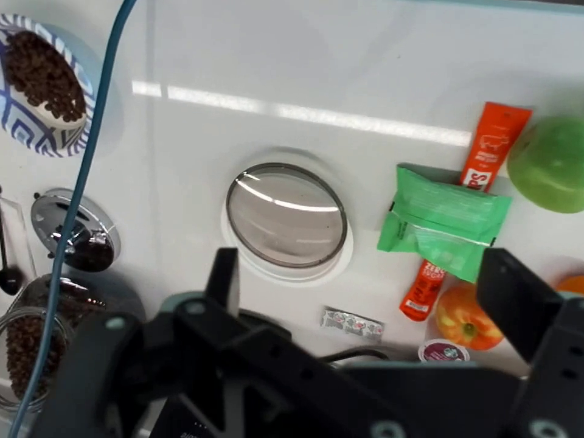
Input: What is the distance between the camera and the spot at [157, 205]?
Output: about 21 inches
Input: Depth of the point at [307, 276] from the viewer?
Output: about 20 inches
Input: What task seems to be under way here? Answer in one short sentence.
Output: A gripper seems to be handling or getting ready to handle food and kitchen items on a white surface.
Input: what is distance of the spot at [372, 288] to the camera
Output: about 20 inches
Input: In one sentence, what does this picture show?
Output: It shows a view from above of a dark gripper over a white surface scattered with snack packets, produce, and containers.
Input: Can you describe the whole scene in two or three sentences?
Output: A dark robotic gripper reaches over a shiny white surface, with a round, dark-rimmed glass lid or dish near the middle. On the right are a green packet, an orange-red wrapper, and some green and reddish-orange fruit or produce. On the left are a blue-and-white patterned bowl and a glass jar holding small brown pieces, with a blue cable running past them.
